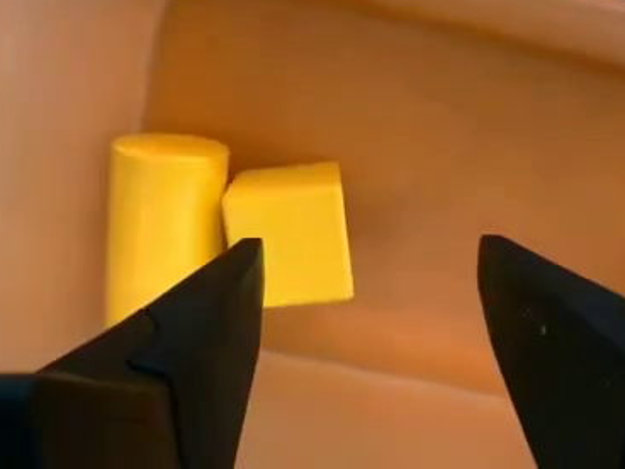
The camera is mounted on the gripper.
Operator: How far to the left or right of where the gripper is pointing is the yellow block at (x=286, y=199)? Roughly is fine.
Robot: 0.02 m left
